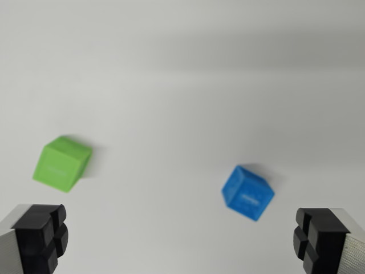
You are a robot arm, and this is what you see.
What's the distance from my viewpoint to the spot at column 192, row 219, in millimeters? 491 millimeters
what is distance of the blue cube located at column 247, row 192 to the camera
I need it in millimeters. 425 millimeters
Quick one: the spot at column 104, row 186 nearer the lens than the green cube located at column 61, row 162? No
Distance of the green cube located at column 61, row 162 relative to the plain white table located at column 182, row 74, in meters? 0.213 meters
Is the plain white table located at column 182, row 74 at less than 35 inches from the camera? Yes
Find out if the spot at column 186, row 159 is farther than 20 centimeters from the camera Yes
